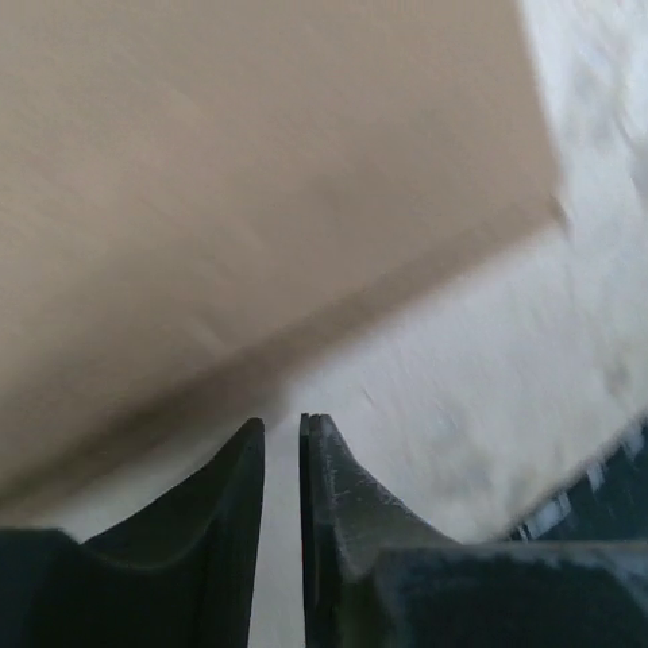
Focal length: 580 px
**Question:** What distance along the pointing axis separates the jaws from the box at <77, 203>?
**Answer:** 2.9 centimetres

**Question:** Determine if the box at <77, 203> is positioned left of the end effector.
**Answer:** yes

